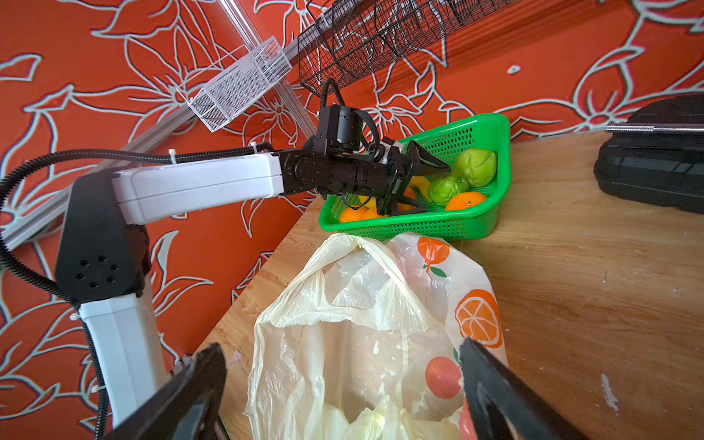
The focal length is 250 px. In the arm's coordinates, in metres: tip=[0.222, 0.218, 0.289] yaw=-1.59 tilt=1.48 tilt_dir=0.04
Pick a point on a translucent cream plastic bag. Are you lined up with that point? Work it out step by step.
Translucent cream plastic bag: pixel (360, 335)
Going straight down, the gripper lands: below the image
Gap right in the image: about -0.130 m
Gap up in the image: about 0.190 m
Image right, in the arm's axes = (cos(yaw), sin(yaw)) = (cos(-1.59), sin(-1.59)) = (-0.019, -1.000)
Image up, in the arm's axes = (-sin(yaw), cos(yaw)) = (1.000, -0.019)
Move = gap right * image right + gap up * image up = -0.130 * (-0.019, -1.000) + 0.190 * (1.000, -0.019) = (0.192, 0.126) m
New position = tip + move = (0.222, 0.218) + (0.192, 0.126) = (0.414, 0.344) m
Distance to move = sqrt(0.192^2 + 0.126^2) = 0.230 m
Lined up (within 0.02 m)? 0.230 >= 0.02, so no
